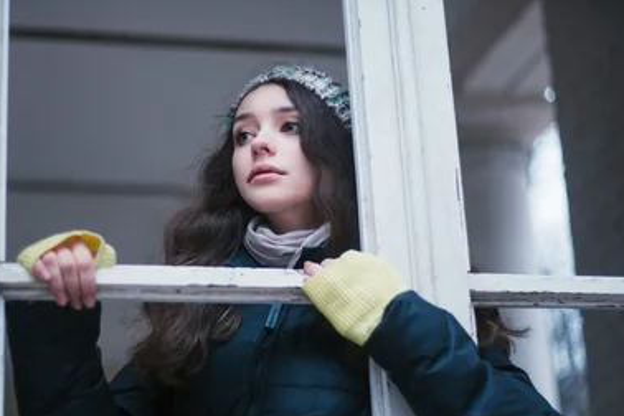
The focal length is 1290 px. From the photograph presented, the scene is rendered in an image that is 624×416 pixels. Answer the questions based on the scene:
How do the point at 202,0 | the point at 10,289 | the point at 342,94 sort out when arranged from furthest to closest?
1. the point at 202,0
2. the point at 342,94
3. the point at 10,289

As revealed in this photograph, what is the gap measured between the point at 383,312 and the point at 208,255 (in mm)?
663

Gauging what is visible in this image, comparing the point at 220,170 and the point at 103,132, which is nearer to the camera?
the point at 220,170

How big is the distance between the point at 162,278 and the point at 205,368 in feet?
1.39

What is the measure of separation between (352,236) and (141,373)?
0.41m

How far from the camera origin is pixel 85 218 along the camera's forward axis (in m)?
3.92

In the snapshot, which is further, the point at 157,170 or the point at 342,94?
the point at 157,170

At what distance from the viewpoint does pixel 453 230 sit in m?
1.74

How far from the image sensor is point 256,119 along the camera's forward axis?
221 centimetres

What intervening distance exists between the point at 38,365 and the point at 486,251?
228 centimetres

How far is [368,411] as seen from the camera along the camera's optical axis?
1904mm

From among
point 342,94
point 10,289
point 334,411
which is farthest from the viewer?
point 342,94

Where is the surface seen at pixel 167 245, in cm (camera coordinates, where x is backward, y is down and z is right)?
(-230, 7, -26)

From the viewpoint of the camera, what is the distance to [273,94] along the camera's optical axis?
2.23 metres

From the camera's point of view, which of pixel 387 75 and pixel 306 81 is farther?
pixel 306 81

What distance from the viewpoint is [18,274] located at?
158 cm

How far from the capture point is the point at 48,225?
3937 millimetres

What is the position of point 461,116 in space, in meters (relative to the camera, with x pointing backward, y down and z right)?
(-4.13, -0.29, 0.47)

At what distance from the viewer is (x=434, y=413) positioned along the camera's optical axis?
1.60m

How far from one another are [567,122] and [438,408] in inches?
91.8

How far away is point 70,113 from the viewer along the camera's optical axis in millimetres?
3806

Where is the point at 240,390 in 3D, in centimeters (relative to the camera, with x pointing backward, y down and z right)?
(-195, 28, -11)

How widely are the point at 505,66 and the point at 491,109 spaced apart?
0.53 feet
